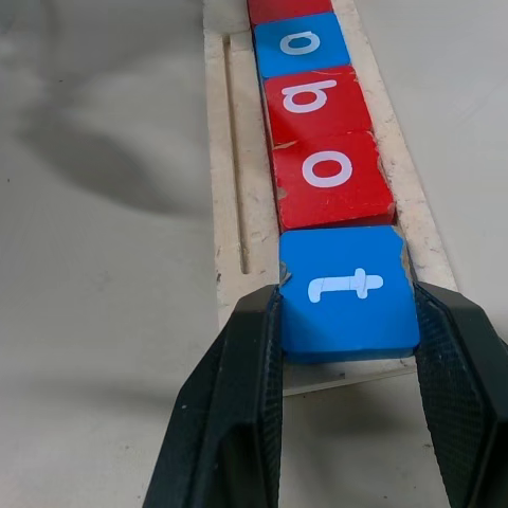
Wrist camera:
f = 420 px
Q: Camera-frame coordinates of the blue tile (x right, y down, z forward), in metres?
A: (0.010, 0.009, 0.092)
